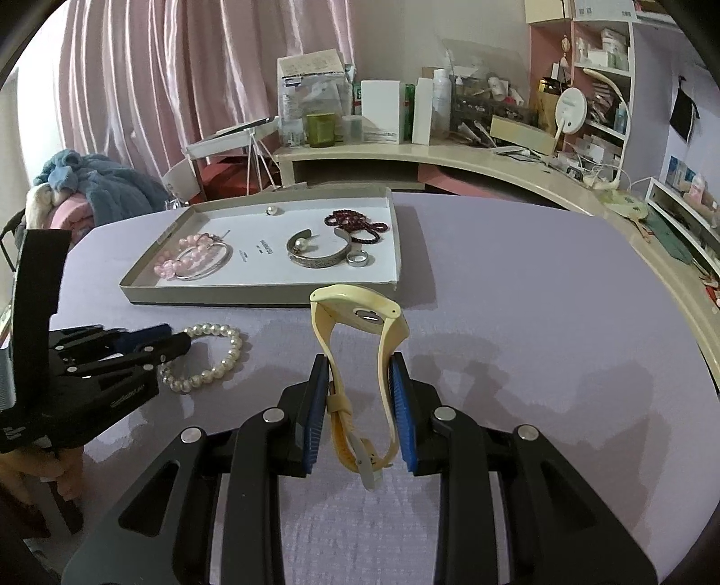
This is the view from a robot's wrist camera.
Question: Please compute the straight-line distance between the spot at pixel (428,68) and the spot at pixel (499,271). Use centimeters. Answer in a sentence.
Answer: The spot at pixel (499,271) lies at a distance from the spot at pixel (428,68) of about 95.5 centimetres.

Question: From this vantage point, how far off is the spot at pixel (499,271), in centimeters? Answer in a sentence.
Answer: Measured from the camera, the spot at pixel (499,271) is 25.3 centimetres away.

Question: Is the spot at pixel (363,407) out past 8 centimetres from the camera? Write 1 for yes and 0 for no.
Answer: 1

